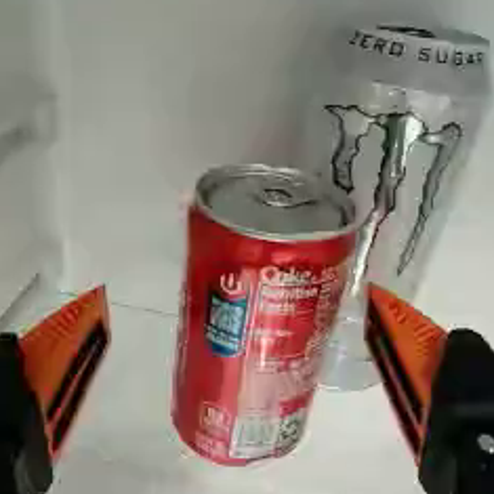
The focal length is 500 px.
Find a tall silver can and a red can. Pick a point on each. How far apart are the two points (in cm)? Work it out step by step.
Tall silver can: at (402, 104), depth: about 15.9 cm
Red can: at (270, 230), depth: about 14.6 cm
Offset in the image plane: about 5.8 cm
Depth offset = 15.9 - 14.6 = 1.3 cm
Straight-line distance = sqrt(offset in the image plane^2 + depth offset^2) = sqrt(5.8^2 + 1.3^2) = 5.9 cm
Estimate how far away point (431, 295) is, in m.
0.26
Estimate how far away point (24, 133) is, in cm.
22.7
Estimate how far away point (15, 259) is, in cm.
24.2
